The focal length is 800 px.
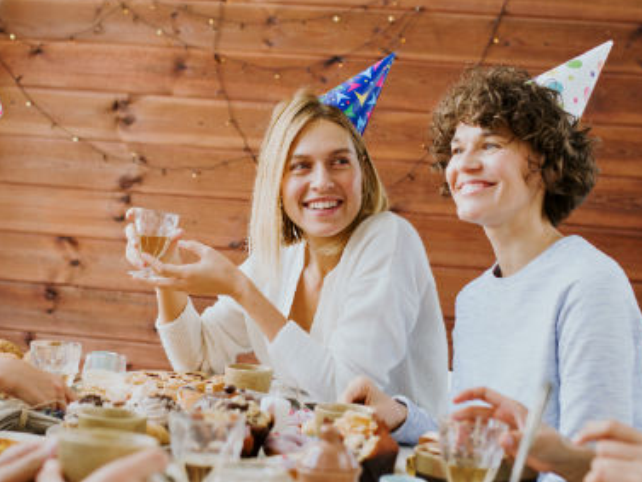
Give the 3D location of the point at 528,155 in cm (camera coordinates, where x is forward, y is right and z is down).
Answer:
(212, 53, -22)

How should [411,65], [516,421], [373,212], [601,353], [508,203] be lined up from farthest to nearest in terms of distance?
[411,65] > [373,212] > [508,203] > [601,353] > [516,421]

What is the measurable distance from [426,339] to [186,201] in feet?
5.34

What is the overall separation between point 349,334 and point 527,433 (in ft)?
3.56

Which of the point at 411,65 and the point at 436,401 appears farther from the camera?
the point at 411,65

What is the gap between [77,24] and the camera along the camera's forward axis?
3.63 metres

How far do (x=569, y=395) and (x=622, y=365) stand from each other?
0.13 metres

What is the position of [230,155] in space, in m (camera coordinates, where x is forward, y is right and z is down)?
(3.56, -0.40, -0.38)

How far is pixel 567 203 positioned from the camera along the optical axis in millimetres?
2220

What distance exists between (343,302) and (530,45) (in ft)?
5.89

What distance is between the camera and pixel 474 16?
139 inches

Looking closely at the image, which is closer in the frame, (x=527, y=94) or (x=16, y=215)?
(x=527, y=94)

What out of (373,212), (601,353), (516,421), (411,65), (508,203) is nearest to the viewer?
(516,421)

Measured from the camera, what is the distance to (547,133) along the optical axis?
2.11 meters

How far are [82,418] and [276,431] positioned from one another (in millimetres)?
438

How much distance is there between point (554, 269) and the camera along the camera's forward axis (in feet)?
6.38

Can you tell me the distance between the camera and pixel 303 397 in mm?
2009

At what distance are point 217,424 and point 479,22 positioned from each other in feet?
9.50

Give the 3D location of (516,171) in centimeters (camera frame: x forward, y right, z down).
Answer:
(210, 50, -18)

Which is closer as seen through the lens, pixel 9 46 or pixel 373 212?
pixel 373 212

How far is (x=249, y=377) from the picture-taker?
171cm

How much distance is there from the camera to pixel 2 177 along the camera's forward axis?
3.64 meters

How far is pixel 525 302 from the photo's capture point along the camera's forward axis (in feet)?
6.49
